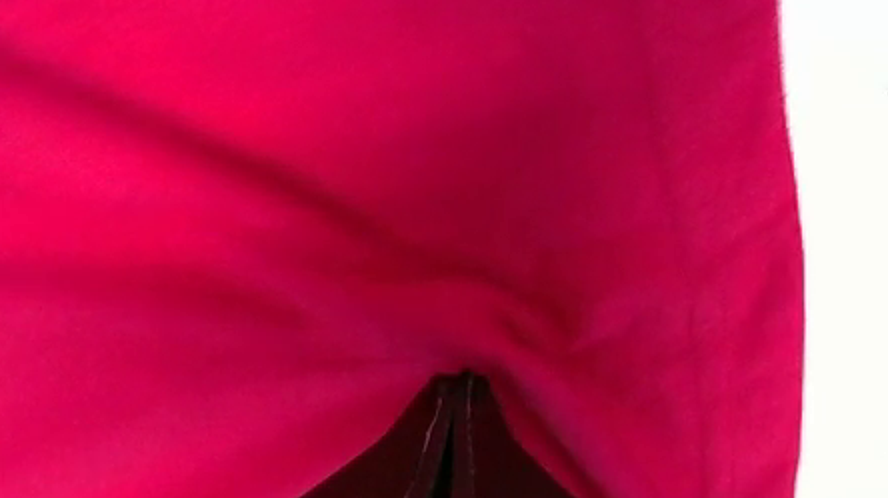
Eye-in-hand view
How far ahead of the fingertips is the red fabric located at column 257, row 125, measured along the gripper's pointing direction (inches)? -> 0.8 inches or so.
How much left-right adjustment before the fingers are lined up with the red fabric located at column 257, row 125 (inches)? -> Just about 1.2 inches left.
